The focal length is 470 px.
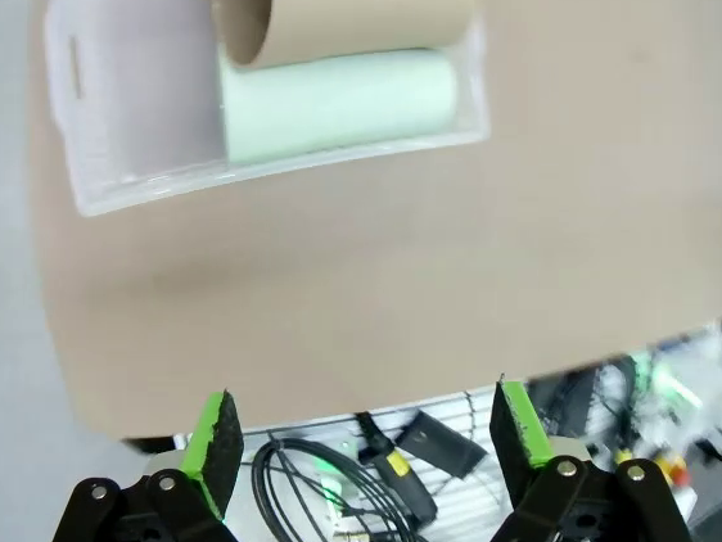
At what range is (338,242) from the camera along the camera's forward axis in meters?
0.392

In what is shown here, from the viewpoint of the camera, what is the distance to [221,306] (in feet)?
1.252

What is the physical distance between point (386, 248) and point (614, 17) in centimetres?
35.3

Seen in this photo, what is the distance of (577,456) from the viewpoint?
100mm

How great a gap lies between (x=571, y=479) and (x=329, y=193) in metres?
0.317

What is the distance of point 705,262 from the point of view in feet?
1.685

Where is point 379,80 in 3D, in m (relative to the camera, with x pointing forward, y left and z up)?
(0.287, -0.012, 0.124)

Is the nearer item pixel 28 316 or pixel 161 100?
pixel 161 100

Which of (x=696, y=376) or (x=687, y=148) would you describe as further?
(x=696, y=376)

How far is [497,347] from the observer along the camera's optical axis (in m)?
0.459

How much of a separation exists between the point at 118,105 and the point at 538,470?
37.2 centimetres

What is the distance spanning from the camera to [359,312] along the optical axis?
0.412 metres

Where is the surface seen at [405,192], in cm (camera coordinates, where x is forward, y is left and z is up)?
(39.4, -3.8, 6.8)

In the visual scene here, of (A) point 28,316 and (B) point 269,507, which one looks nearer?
(B) point 269,507

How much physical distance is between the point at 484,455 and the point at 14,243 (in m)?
1.020

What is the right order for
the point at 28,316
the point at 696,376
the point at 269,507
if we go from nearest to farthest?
the point at 269,507, the point at 696,376, the point at 28,316

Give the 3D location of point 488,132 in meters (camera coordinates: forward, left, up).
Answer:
(0.397, -0.115, 0.124)

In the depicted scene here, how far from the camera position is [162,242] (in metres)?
0.357

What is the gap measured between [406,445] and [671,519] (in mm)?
575

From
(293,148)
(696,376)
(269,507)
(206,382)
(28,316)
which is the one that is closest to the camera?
(293,148)

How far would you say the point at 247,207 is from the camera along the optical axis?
367 millimetres

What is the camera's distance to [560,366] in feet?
1.602

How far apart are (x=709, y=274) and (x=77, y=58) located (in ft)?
2.529
